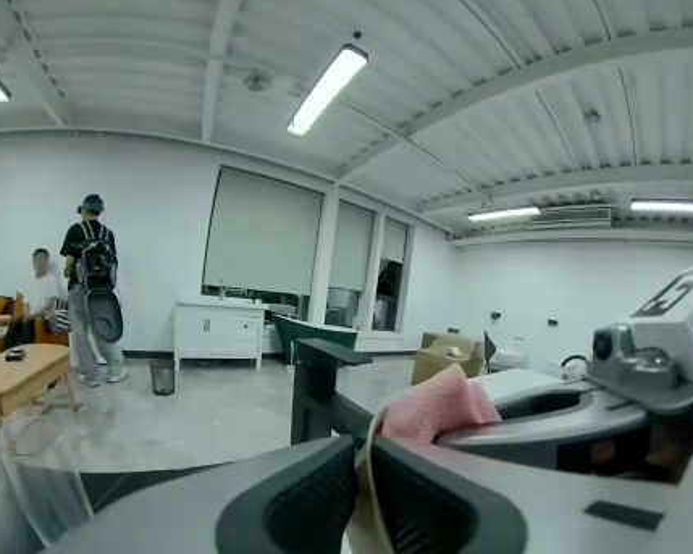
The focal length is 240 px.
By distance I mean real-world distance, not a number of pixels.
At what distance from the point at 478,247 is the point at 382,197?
250.8 cm

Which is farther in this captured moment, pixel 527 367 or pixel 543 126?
pixel 527 367

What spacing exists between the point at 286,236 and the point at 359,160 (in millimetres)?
1472

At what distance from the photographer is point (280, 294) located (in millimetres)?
3552

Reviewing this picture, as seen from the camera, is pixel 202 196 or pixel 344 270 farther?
pixel 344 270

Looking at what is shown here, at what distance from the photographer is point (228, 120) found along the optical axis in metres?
2.593

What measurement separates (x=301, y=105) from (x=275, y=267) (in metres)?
2.148

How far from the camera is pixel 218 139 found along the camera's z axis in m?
2.779

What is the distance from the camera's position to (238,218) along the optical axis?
3254mm

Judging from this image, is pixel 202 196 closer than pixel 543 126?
No

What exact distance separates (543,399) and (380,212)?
14.516 feet

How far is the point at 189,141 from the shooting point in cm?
263.0

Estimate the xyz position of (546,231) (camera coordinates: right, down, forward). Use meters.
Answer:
(3.359, -0.892, 3.459)

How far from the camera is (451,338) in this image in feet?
9.711

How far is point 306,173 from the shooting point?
12.065 feet

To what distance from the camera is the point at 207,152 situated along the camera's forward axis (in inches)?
116.81

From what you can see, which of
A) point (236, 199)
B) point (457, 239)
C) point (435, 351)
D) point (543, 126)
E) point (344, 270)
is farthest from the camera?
point (457, 239)

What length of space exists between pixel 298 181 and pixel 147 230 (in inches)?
84.50

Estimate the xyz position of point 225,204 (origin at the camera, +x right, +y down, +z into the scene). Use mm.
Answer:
(-1638, -1026, 3166)

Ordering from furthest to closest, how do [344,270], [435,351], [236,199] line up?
[344,270], [236,199], [435,351]

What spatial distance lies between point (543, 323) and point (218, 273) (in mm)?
5257

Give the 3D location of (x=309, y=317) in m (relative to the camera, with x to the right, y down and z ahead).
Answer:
(-0.578, 0.616, 3.706)

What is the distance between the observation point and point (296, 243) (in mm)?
3664
